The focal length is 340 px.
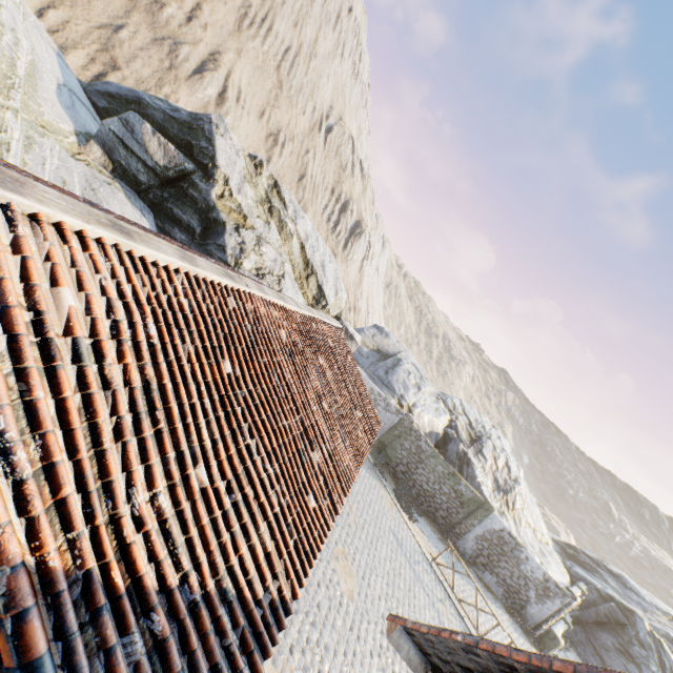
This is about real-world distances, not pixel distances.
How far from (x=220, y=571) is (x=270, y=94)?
47096 mm

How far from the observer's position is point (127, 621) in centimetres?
209

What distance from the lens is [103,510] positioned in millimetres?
2268

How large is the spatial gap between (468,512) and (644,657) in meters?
15.7

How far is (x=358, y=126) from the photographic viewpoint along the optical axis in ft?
209

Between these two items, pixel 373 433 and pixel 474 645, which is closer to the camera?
pixel 474 645

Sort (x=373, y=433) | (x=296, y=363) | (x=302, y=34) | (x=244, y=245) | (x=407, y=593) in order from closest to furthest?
(x=296, y=363), (x=373, y=433), (x=407, y=593), (x=244, y=245), (x=302, y=34)

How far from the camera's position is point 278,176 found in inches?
1468

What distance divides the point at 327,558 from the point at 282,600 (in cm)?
722

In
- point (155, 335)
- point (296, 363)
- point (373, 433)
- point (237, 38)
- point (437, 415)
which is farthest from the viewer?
point (237, 38)

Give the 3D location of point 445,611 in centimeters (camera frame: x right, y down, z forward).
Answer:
(415, 1048, 1282)

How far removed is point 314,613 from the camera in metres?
7.95

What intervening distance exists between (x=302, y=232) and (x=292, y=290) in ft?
14.4

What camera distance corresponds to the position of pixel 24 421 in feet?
6.73

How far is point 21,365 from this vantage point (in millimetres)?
2135

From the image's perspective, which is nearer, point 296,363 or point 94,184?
point 296,363

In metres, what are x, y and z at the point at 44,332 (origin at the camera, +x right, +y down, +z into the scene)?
(-2.05, -0.03, 2.36)

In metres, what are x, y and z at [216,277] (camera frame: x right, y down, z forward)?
(-1.82, -0.90, 5.07)

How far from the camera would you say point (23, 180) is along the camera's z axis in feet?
9.13

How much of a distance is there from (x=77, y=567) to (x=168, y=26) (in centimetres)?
3986

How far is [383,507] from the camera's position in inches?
614

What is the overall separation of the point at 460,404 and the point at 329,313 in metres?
17.2
